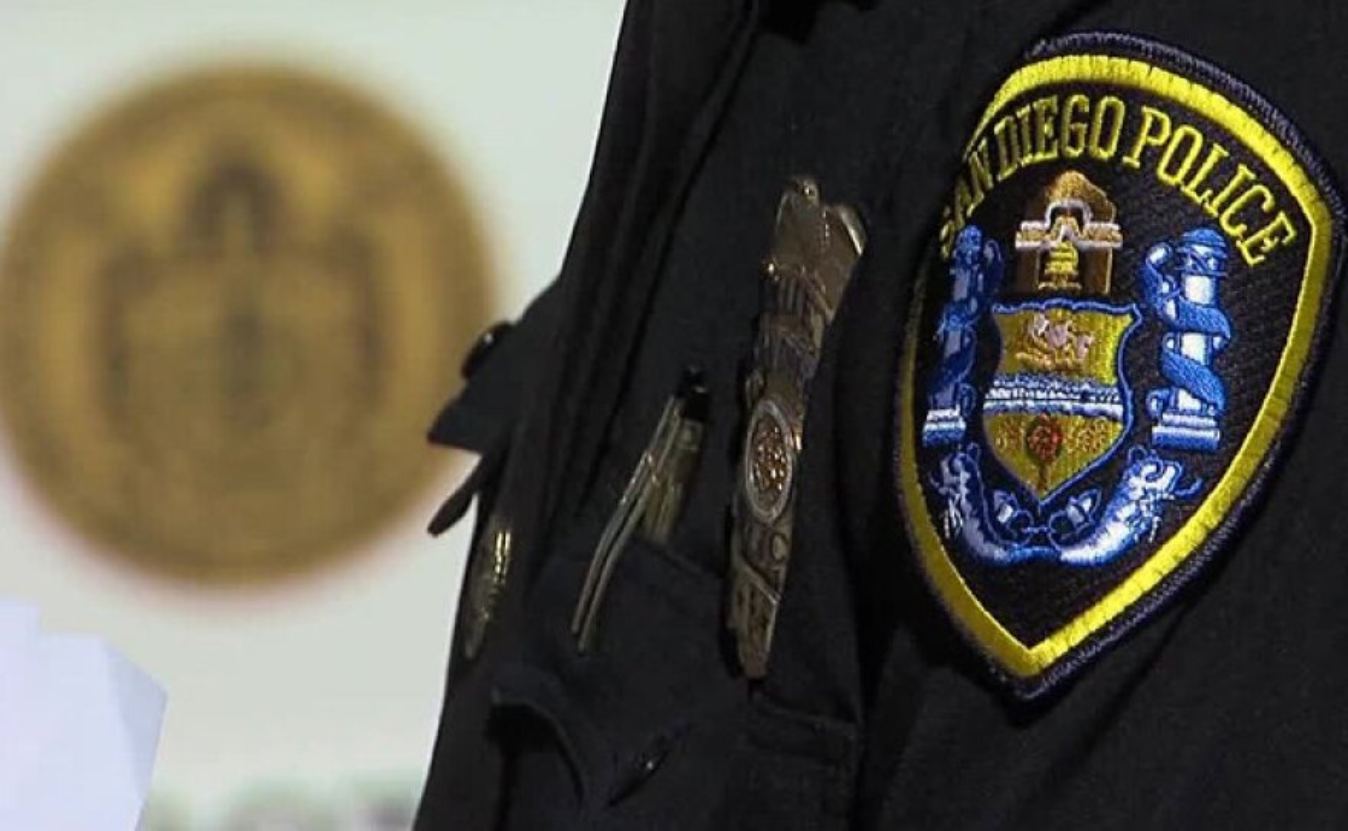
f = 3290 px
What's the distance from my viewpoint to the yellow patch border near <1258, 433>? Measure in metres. about 0.560 m
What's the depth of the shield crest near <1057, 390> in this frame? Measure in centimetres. about 57.5 cm
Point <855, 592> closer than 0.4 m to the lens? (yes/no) no
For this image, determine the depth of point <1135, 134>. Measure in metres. about 0.571 m
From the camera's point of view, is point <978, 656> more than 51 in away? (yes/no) no
